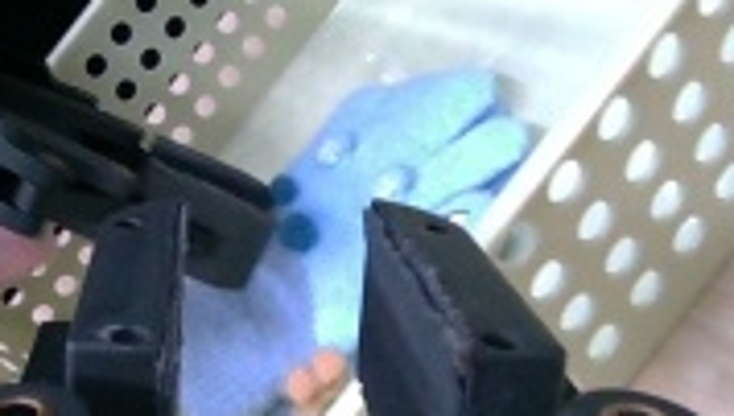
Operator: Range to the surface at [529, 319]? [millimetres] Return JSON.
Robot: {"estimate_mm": 81}
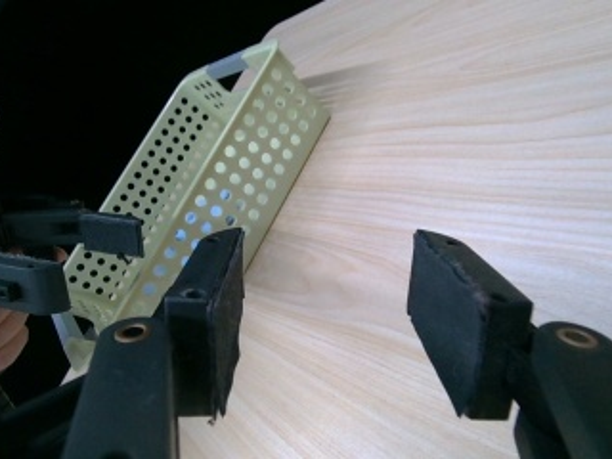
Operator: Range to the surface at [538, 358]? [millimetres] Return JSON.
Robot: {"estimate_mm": 65}
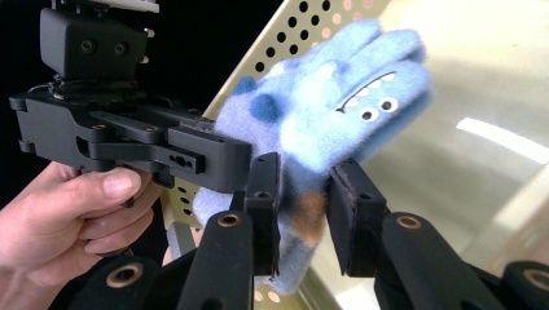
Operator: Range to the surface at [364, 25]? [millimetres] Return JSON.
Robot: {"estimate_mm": 122}
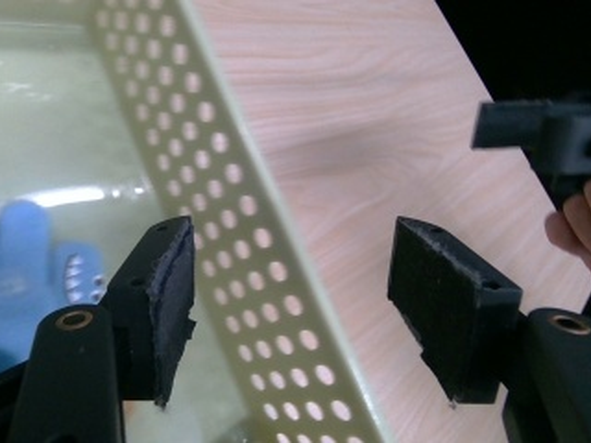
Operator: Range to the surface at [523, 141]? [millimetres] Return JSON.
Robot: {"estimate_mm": 220}
